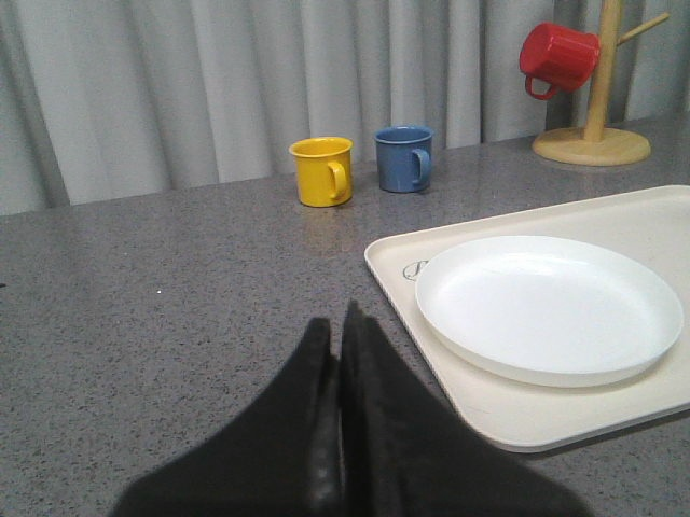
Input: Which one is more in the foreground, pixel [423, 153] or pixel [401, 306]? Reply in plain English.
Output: Pixel [401, 306] sits closer.
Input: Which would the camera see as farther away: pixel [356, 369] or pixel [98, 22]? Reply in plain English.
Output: Pixel [98, 22].
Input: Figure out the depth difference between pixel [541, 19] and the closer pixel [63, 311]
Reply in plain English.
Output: Approximately 29.3 centimetres.
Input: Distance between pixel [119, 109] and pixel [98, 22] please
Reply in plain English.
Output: Estimated: 10.4 centimetres.
